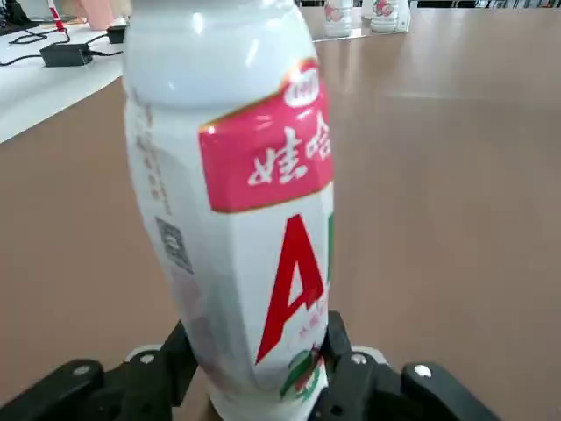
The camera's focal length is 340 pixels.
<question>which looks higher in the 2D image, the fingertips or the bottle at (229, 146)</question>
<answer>the bottle at (229, 146)</answer>
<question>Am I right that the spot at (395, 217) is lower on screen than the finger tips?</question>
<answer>no</answer>
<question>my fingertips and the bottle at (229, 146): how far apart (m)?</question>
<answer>0.111</answer>
